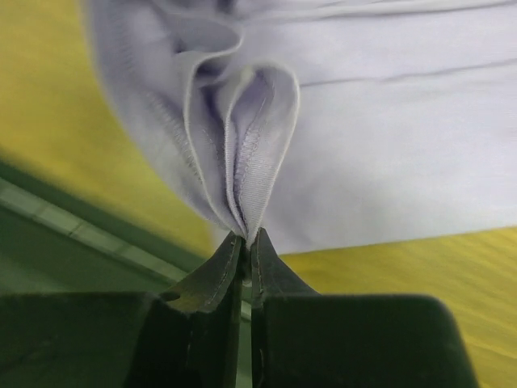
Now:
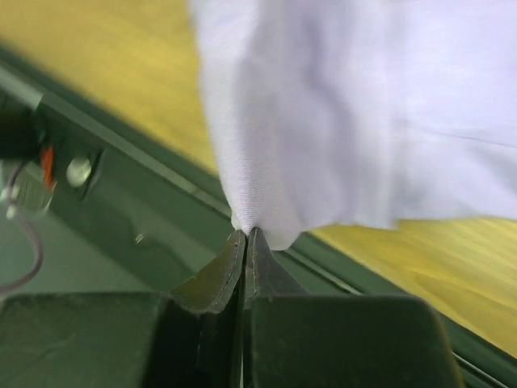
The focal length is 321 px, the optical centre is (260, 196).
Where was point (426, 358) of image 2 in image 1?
on the gripper
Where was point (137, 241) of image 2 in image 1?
hidden
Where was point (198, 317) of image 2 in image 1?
on the gripper
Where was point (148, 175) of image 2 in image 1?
[46, 229]
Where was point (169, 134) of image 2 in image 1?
[78, 167]
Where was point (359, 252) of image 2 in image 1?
hidden
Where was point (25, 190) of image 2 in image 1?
out of view
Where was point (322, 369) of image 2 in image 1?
on the gripper
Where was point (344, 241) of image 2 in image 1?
hidden
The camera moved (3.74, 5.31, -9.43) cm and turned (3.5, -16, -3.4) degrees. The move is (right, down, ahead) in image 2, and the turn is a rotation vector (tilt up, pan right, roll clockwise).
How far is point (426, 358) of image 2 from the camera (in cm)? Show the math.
Same point in image 1: it moves with the camera, so can't triangulate
Estimated depth ≈ 3.0 cm
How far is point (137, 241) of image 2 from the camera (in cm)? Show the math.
Same point in image 1: hidden, so can't triangulate
Estimated depth ≈ 36.0 cm
